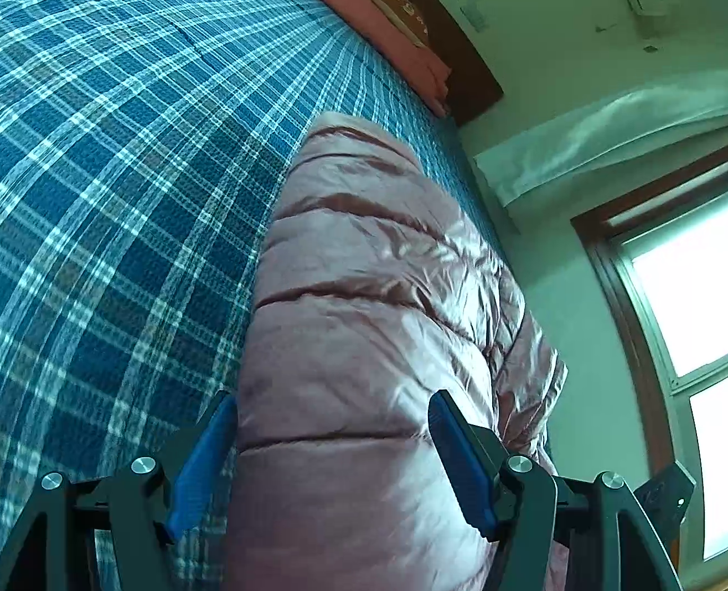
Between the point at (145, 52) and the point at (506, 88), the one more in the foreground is the point at (145, 52).
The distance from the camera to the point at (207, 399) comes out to 14.8 centimeters.
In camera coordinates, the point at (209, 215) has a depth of 18.9 centimeters.
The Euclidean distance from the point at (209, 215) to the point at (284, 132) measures 14.9 centimeters.
